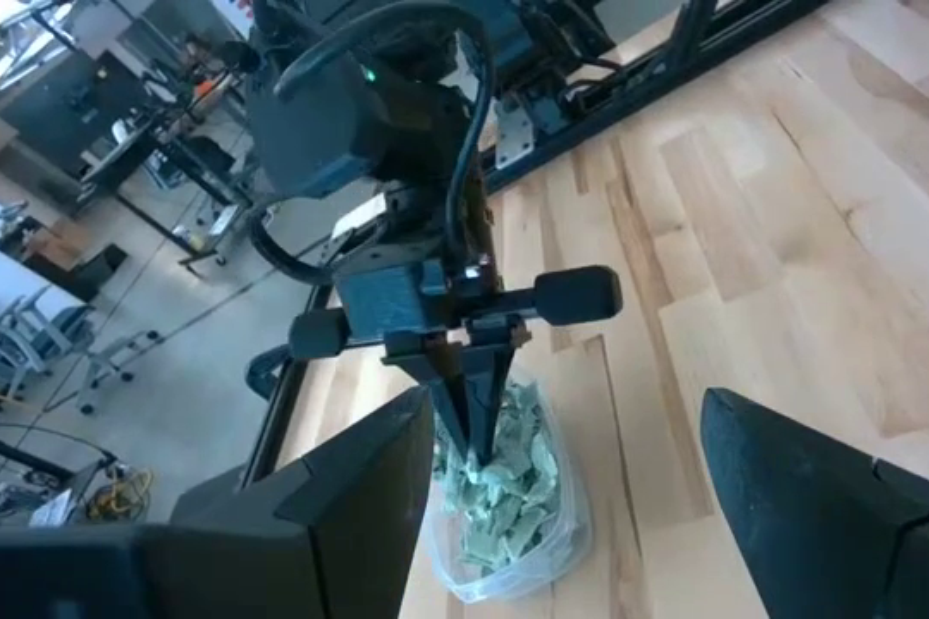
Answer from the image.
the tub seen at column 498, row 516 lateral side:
left
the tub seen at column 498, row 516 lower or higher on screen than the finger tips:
lower
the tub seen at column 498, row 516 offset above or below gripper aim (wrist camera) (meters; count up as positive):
-0.14
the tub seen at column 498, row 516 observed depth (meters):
0.29
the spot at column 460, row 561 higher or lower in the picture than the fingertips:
lower
